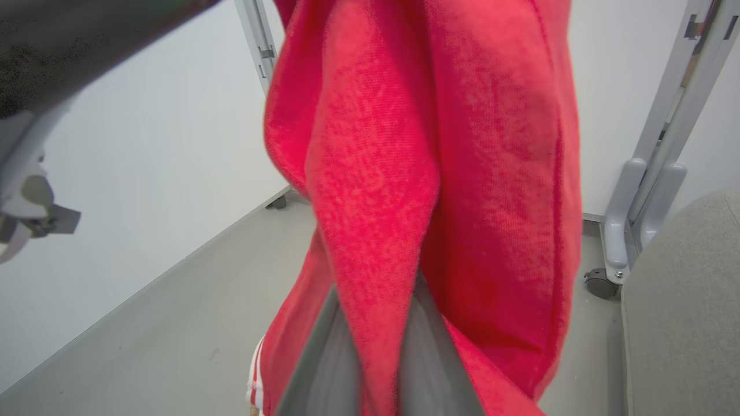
how far away is the point at column 219, row 23 from the camera in this shot
about 27 in

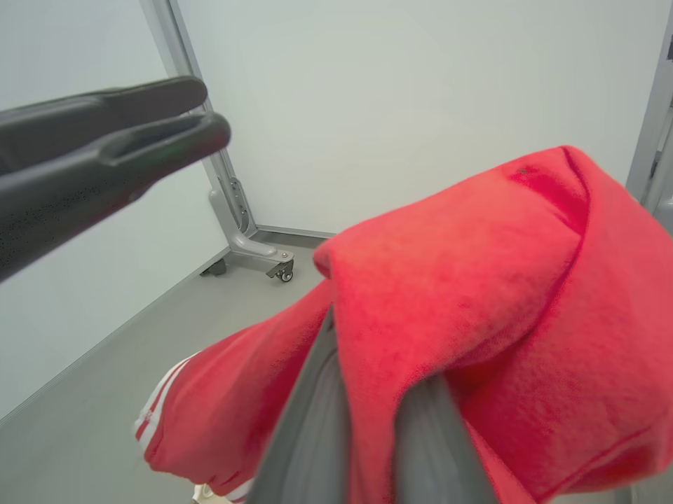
how far away is the point at column 382, row 150 from the camera in this shot
about 30 in

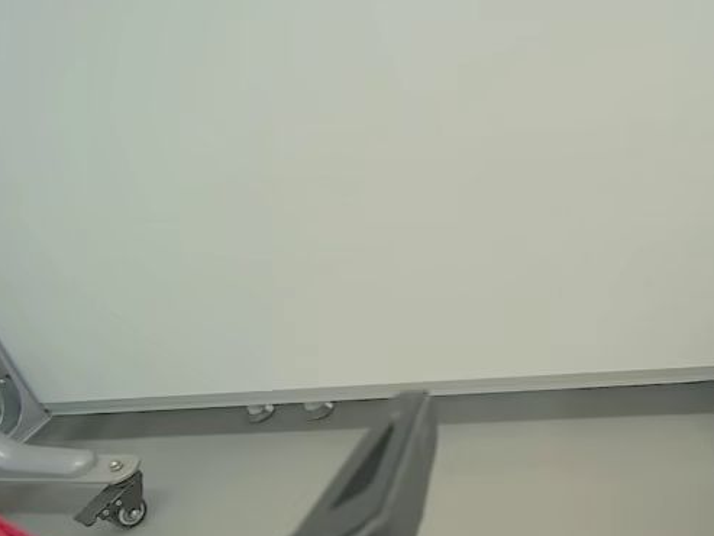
how far away is the point at column 341, row 28 from the camera in this shot
about 27 in

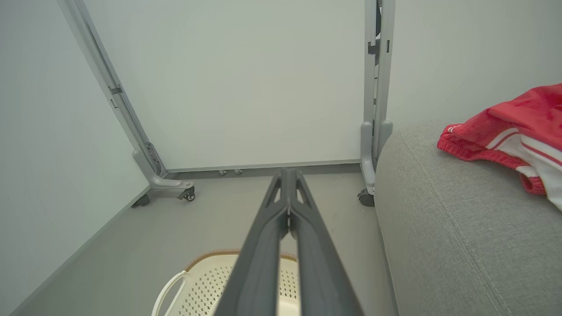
how far away is the point at column 124, row 59 from the camera in this shot
about 32 in

